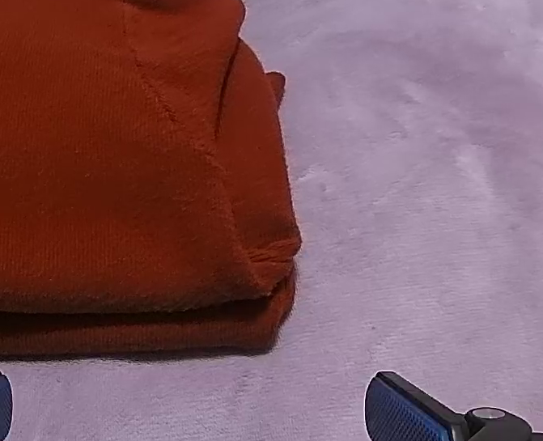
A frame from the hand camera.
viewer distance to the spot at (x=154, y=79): 27.7 cm
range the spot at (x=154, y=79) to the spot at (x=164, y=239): 8.6 cm
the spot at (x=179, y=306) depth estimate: 23.5 cm
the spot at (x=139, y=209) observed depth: 23.9 cm
